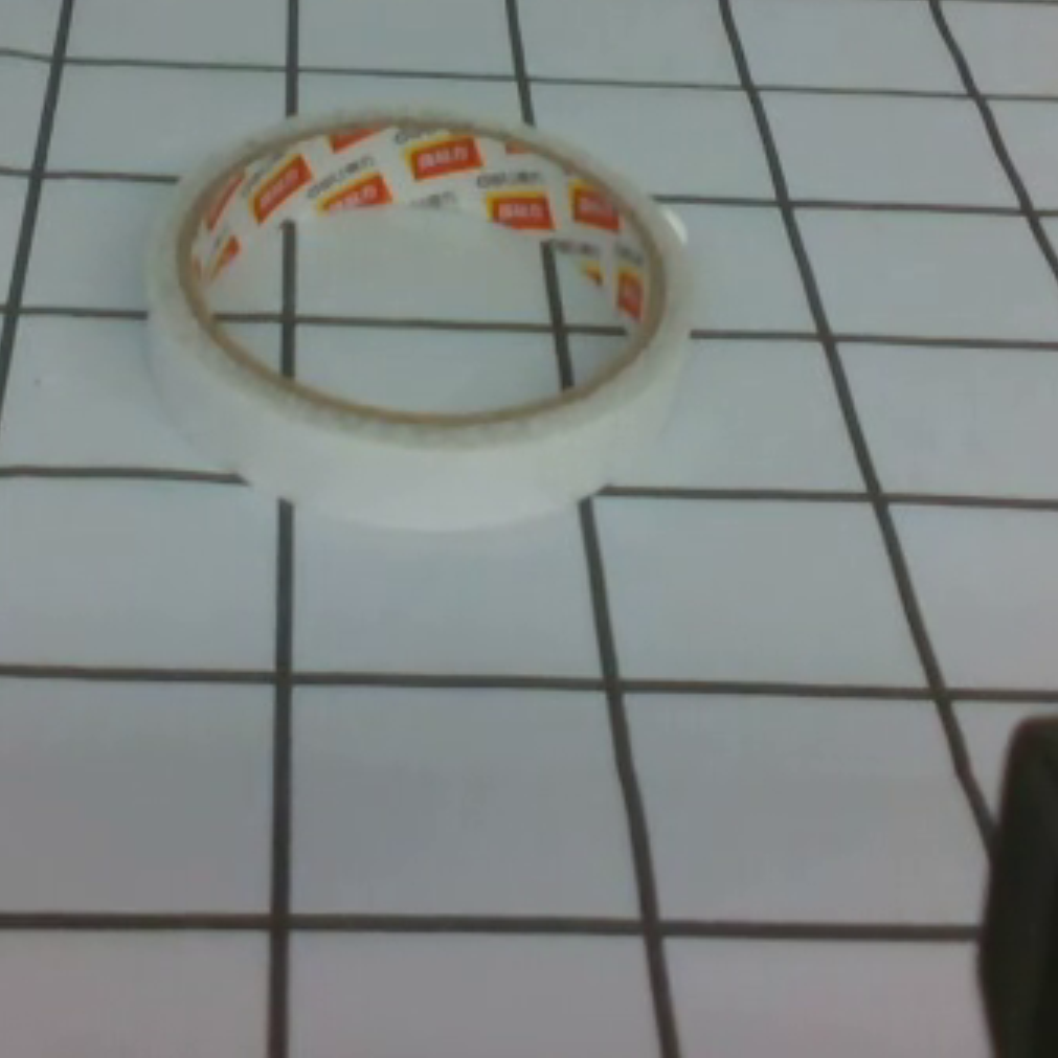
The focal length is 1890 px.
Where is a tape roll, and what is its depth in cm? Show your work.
Pixel: (368, 463)
Edges: (149, 320), (689, 320)
Size in pixels = 689 - 149 = 540 px
Physical size ≈ 8.8 cm
Depth = focal length · physical size / size in pixels = 1890 · 8.8 / 540 = 30.8 cm
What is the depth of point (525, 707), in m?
0.27
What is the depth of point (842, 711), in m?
0.28
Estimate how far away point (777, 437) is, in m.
0.32
